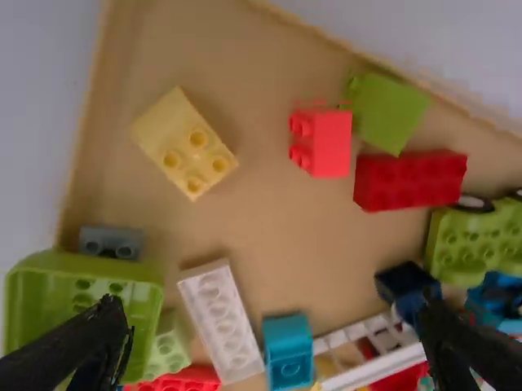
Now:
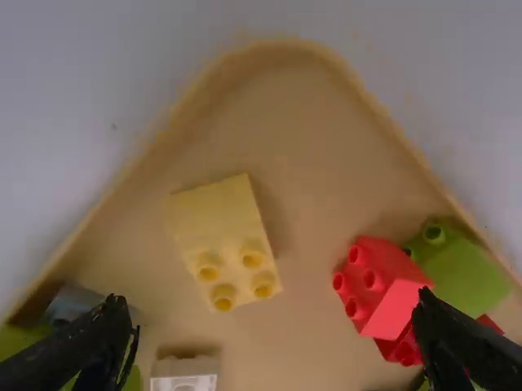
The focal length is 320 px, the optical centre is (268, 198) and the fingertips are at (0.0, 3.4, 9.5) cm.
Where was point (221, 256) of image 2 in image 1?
[176, 146]
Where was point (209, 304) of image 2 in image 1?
[183, 190]
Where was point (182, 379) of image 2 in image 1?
[203, 276]
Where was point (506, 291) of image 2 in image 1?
[422, 103]
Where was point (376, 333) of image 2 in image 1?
[327, 172]
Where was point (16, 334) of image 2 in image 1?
[66, 256]
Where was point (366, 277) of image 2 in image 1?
[299, 131]
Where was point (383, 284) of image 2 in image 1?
[311, 127]
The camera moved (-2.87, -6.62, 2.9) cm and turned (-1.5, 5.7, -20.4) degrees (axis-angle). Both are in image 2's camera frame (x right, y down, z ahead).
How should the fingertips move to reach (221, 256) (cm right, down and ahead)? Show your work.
Match in image 1: (176, 146)
Lens distortion: small
Without the rotation = (176, 146) rotated by (1.5, -5.7, 20.4) degrees = (167, 100)
Shift in y = 100 - 256 = -156 px
Pixels from centre = 100 - 198 = -98 px
Depth = (focal length × move down - pixels from centre × move ahead) / shift = (320 × (-6.62) - (-98) × 2.9) / (-156) = (-2118.4 - (-284.2)) / (-156) = -1834.2 / (-156) = 11.8 cm
Right of the camera = (x - centre x) × depth / focal length = (221 - 268) × 11.8 / 320 = -1.7 cm
Down from the camera = (y - centre y) × depth / focal length = (256 - 198) × 11.8 / 320 = 2.1 cm
Offset = (right, down, depth) - fingertips = (-1.7, 2.1, 11.8) - (0.0, 3.4, 9.5) = (-1.7, -1.3, 2.3) cm
Would the fingertips close on that exact spot? no
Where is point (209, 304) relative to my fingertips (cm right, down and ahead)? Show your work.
Match in image 1: (183, 190)
Lens distortion: small
Without the rotation = (183, 190) rotated by (1.5, -5.7, 20.4) degrees = (158, 146)
Shift in y = 146 - 304 = -158 px
Pixels from centre = 146 - 198 = -52 px
Depth = (focal length × move down - pixels from centre × move ahead) / shift = (320 × (-6.62) - (-52) × 2.9) / (-158) = (-2118.4 - (-150.8)) / (-158) = -1967.6 / (-158) = 12.5 cm
Right of the camera = (x - centre x) × depth / focal length = (209 - 268) × 12.5 / 320 = -2.3 cm
Down from the camera = (y - centre y) × depth / focal length = (304 - 198) × 12.5 / 320 = 4.1 cm
Offset = (right, down, depth) - fingertips = (-2.3, 4.1, 12.5) - (0.0, 3.4, 9.5) = (-2.3, 0.7, 3.0) cm
Would the fingertips close on that exact spot? no
